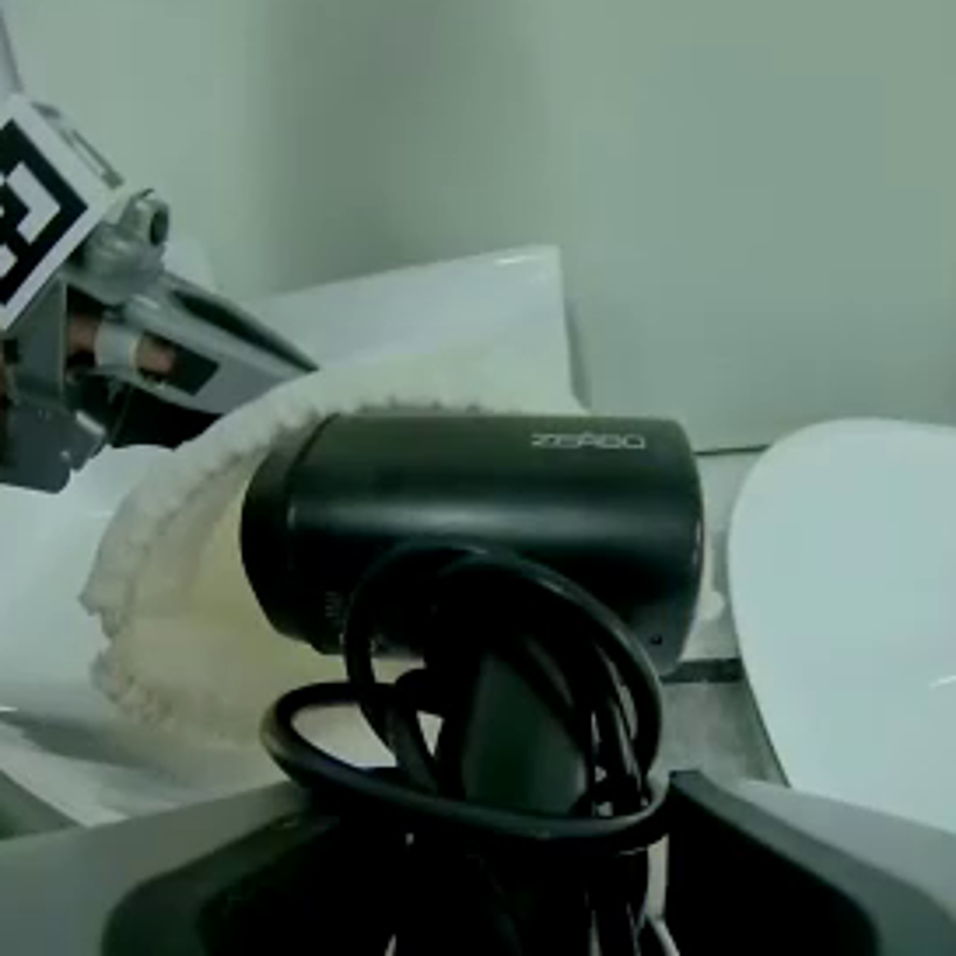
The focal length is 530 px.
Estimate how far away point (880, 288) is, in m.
0.65
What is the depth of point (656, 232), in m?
0.62
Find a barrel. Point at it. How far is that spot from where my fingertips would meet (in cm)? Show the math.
Where the fingertips would meet: pixel (515, 764), depth ≈ 10.7 cm
Barrel: pixel (478, 516), depth ≈ 12.1 cm
Forward = object depth - fingertip depth = 12.1 - 10.7 = 1.4 cm
Right of the fingertips ≈ -0.9 cm
Down from the fingertips ≈ -5.3 cm
Distance = sqrt(forward^2 + right^2 + down^2) = sqrt(1.4^2 + (-0.9)^2 + (-5.3)^2) = 5.6 cm
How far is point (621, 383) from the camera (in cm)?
77.8
